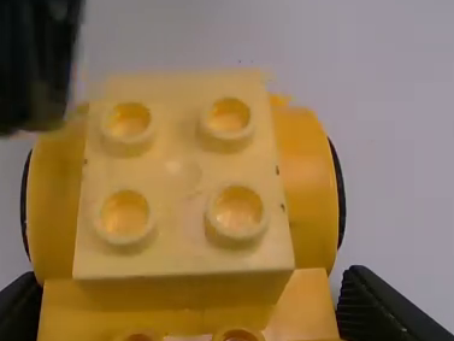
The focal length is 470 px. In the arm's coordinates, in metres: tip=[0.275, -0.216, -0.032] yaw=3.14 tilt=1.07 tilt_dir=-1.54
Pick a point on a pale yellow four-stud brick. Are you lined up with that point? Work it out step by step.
Pale yellow four-stud brick: pixel (183, 184)
Spot straight below the gripper: (195, 295)
Offset right in the picture ≈ 0.000 m
Offset up in the picture ≈ 0.008 m
Picture right, in the arm's axes = (cos(yaw), sin(yaw)) = (cos(3.14), sin(3.14)) = (-1.000, 0.002)
Picture up, in the arm's axes = (-sin(yaw), cos(yaw)) = (-0.002, -1.000)
Move = offset right × picture right + offset up × picture up = 0.000 × (-1.000, 0.002) + 0.008 × (-0.002, -1.000) = (0.000, -0.008) m
New position = tip + move = (0.275, -0.216) + (0.000, -0.008) = (0.275, -0.224) m
Distance to move = √(0.000² + (-0.008)²) = 0.008 m
Lined up (within 0.02 m)? 0.008 < 0.02, so yes
